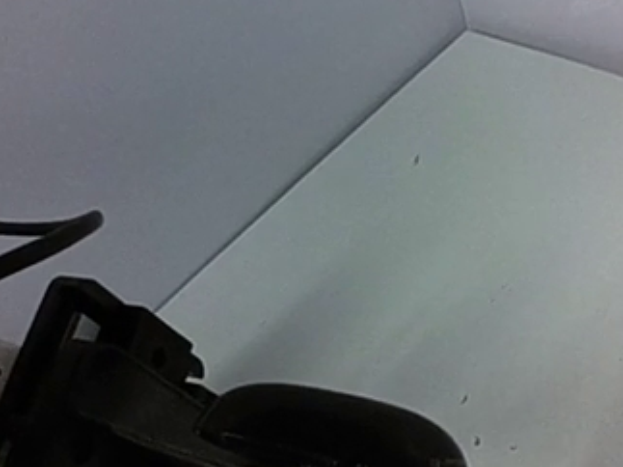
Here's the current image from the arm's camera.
In this photo, of the spot at (359,346) and the spot at (384,95), the one closer to the camera is the spot at (359,346).
In this image, the depth of the spot at (203,0) is roughly 20.7 inches.
The spot at (460,180) sits 23.5 inches from the camera.
The estimated depth of the spot at (440,253) from the camera is 21.7 inches.
Along the camera's viewing axis, the spot at (255,18) is 22.3 inches out.
